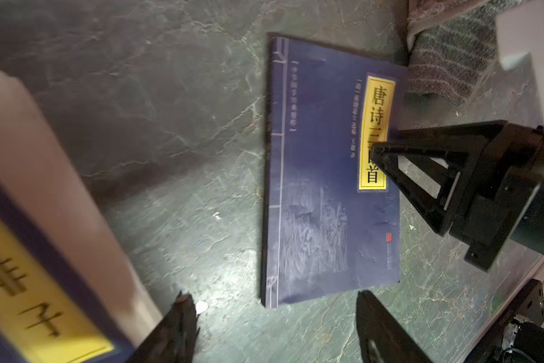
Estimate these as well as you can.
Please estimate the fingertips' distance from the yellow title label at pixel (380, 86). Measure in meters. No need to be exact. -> Approx. 0.20 meters.
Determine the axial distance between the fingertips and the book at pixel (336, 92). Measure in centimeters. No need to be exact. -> Approx. 14 centimeters.
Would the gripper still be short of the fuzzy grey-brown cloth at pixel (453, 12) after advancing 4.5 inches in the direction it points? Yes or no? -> Yes.
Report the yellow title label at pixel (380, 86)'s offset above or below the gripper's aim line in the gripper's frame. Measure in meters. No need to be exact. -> 0.05 meters up.
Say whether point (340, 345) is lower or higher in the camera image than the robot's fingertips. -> Lower.
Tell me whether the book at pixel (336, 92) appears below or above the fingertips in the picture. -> Above.
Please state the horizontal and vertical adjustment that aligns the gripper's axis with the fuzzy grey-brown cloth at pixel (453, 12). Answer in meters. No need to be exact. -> 0.15 meters to the right and 0.10 meters up.
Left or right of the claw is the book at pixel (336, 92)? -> Right.
